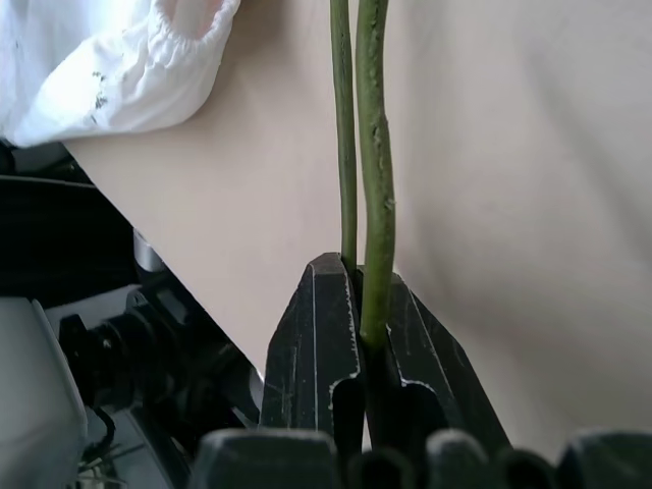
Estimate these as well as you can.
Distance of the point at (171, 106) from the lens in mm? Number only. 179
Distance of the point at (490, 179) from the lens in mm? Number only. 107
Distance of the point at (171, 140) from the lens in mm? Number only. 203
Distance of the point at (148, 218) from the lens in mm? Number only. 237
Distance of the point at (552, 20) from the lens in mm? Number only. 93
Distance of the point at (186, 168) from the lens in mm? Number only. 199
I'd like to know the distance between the point at (171, 140) and the point at (490, 179). (in mm) Number only. 158
Give the depth of the point at (508, 100) relative to the camera. (in mm) Number only. 102
